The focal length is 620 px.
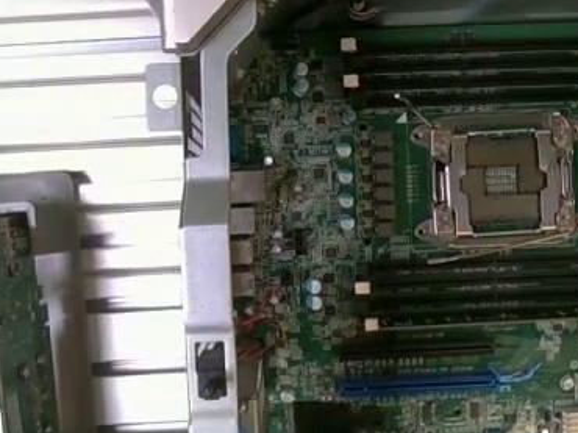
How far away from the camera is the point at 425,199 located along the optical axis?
0.358 meters

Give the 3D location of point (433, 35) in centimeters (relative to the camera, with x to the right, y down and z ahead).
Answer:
(8.3, -10.4, 35.8)

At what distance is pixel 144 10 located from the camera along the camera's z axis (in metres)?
0.375

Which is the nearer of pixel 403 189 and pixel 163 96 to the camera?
pixel 163 96

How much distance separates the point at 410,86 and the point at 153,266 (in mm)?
185

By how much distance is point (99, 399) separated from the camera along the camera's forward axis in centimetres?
37.5

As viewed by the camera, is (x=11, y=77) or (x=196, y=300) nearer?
(x=196, y=300)

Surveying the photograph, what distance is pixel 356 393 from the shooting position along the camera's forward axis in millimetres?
350

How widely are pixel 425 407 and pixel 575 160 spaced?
168mm

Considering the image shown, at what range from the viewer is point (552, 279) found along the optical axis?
358 mm

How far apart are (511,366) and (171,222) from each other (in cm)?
22.0

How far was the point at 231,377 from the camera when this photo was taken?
20.8 cm

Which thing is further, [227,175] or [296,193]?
[296,193]

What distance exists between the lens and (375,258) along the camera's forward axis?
35.8cm

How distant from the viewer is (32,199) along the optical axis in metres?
0.368

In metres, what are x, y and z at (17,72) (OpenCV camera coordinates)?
(-0.166, -0.088, 0.375)

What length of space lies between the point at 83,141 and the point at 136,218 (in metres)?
0.057

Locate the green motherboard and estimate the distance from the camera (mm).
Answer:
(478,243), 358 mm
